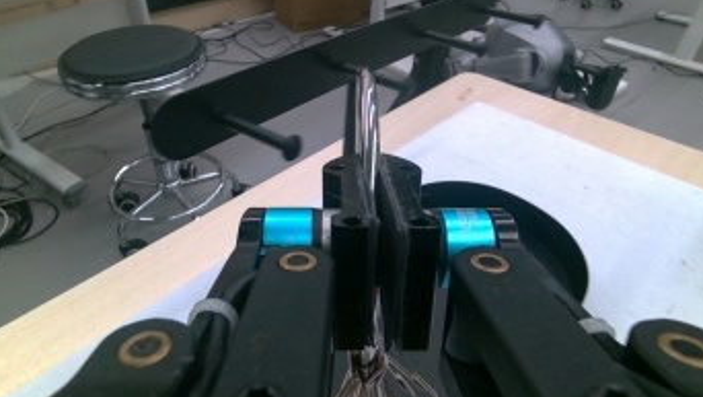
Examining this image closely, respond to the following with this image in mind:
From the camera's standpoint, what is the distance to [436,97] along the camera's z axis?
2.019 ft

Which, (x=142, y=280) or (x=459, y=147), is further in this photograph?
(x=459, y=147)

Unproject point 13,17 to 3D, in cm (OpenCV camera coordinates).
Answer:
(-103.6, -55.5, 129.4)

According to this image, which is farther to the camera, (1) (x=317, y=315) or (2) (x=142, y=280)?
(2) (x=142, y=280)

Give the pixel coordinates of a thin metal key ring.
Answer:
[366, 112]

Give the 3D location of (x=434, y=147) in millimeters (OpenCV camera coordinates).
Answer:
(89, -55, 484)

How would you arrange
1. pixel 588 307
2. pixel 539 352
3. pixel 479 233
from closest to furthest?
1. pixel 539 352
2. pixel 479 233
3. pixel 588 307

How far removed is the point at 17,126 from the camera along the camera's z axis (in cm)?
163.9

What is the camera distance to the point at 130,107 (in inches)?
70.10

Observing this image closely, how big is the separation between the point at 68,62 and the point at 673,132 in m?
2.04

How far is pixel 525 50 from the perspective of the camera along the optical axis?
5.792 feet

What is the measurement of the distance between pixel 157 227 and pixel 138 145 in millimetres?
495

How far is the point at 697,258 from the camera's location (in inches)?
14.75

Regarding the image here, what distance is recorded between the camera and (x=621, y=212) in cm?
41.3

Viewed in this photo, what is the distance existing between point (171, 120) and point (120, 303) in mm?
236

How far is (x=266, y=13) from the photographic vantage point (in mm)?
2673

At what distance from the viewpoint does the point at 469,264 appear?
2.97 inches

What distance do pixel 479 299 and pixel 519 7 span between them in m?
3.25
